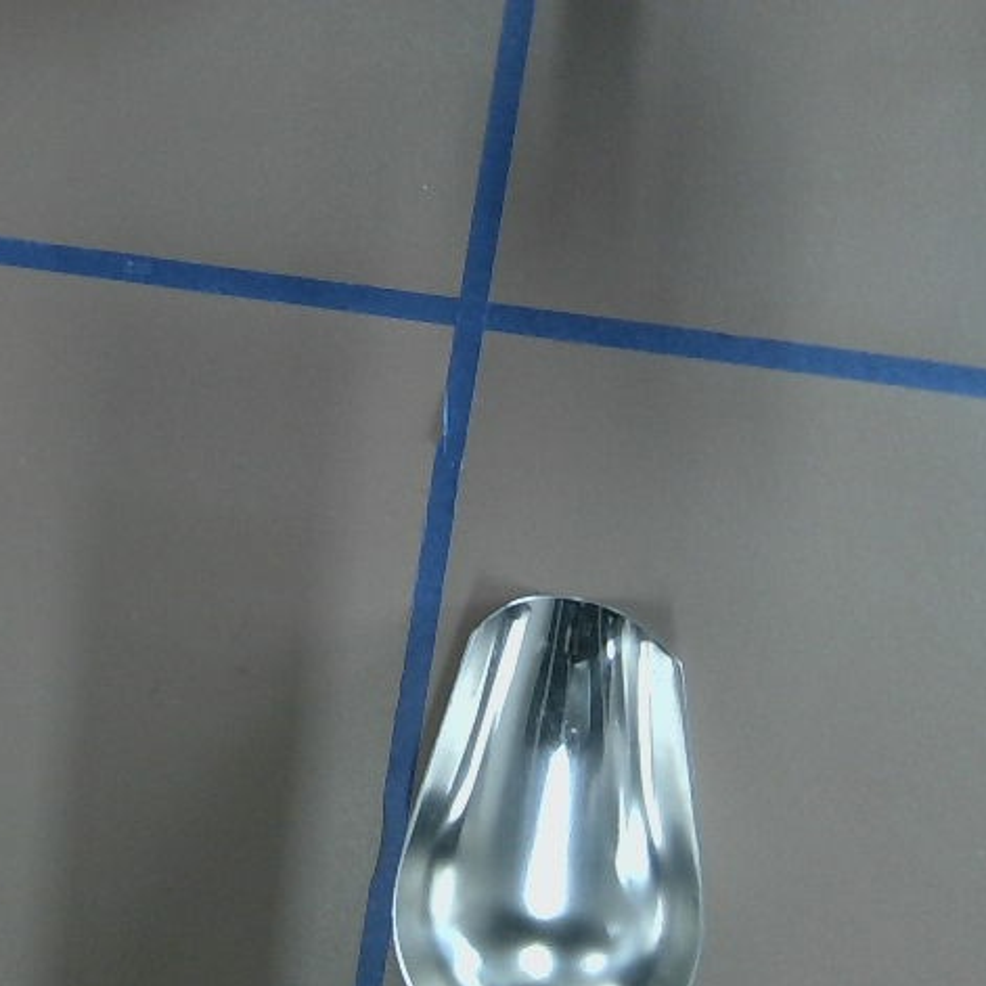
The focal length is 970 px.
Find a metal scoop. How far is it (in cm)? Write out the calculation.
Position in the image: (547, 880)
Endpoints: (417, 800), (691, 800)
Size in pixels = 691 - 417 = 274 px
Real size ≈ 9.2 cm
Depth = focal length · real size / size in pixels = 970 · 9.2 / 274 = 32.6 cm
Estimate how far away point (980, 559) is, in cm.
32.8
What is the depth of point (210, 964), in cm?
35.3
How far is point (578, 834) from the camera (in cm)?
32.3
